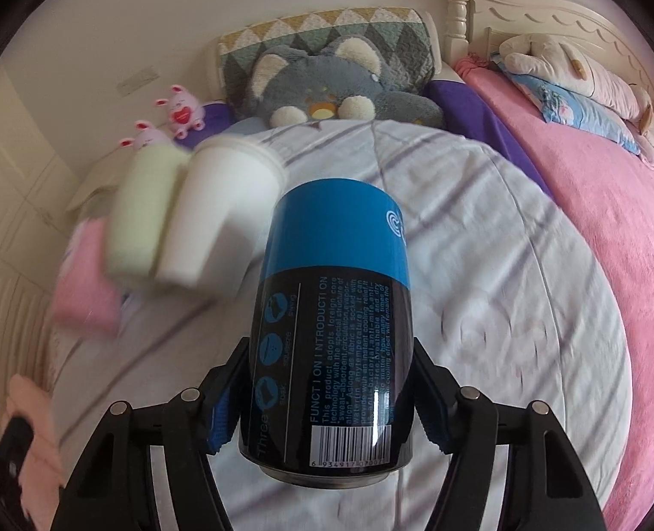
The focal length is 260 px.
How do the spot at [433, 222] and the spot at [308, 169] compare, which is closer to the camera?

spot at [433, 222]

Give the 3D distance separating the spot at [424, 449] and the spot at [510, 355]. Use cm. Number only.

7.2

Need depth of the spot at [246, 222] from the camera. Use cm. Number only.

14.5

need distance the spot at [539, 286] to the spot at [433, 222]
Use cm. Number only.

8.8

